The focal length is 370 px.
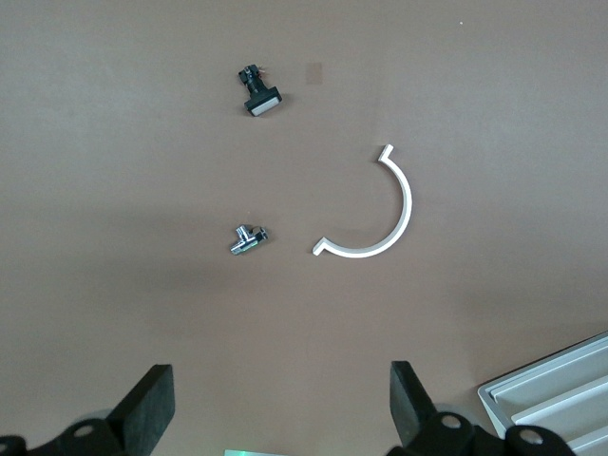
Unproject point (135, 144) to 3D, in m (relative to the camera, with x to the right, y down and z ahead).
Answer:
(-0.257, -0.131, 0.548)

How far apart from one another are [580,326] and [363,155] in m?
0.451

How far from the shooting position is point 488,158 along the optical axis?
0.543 m

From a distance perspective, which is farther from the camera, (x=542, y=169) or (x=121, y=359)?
(x=121, y=359)

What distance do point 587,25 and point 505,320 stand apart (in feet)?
1.452

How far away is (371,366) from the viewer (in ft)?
2.007

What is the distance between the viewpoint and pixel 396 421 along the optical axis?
0.139 m

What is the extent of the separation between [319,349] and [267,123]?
0.368 metres

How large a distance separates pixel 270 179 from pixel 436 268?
293mm

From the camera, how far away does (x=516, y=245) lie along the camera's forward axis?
1.865ft

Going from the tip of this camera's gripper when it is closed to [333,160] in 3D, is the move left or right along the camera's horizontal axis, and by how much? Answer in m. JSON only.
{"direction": "right", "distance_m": 0.050}

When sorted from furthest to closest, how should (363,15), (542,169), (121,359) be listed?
1. (121,359)
2. (542,169)
3. (363,15)

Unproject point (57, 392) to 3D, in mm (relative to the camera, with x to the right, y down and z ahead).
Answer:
(-431, 278, 630)

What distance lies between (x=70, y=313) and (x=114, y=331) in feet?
0.250

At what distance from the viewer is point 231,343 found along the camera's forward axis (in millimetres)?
608

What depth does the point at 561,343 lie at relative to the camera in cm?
59.8

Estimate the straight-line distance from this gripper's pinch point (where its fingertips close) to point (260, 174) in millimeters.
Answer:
421

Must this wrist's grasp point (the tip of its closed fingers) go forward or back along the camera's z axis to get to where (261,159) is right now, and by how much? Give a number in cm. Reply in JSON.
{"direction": "forward", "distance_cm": 38.4}

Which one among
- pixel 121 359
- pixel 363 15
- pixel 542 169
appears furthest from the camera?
pixel 121 359

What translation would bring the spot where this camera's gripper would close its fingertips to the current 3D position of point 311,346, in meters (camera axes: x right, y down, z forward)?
(0.017, 0.126, 0.442)

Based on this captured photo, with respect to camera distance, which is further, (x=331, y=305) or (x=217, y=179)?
(x=331, y=305)

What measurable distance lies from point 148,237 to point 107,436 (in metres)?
0.513

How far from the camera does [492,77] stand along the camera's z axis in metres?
0.521

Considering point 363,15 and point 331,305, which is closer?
point 363,15

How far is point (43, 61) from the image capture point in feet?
1.727

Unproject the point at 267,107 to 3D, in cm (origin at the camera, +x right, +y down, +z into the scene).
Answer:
(-5.6, -17.7, 52.3)

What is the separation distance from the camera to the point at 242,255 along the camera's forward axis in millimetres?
578
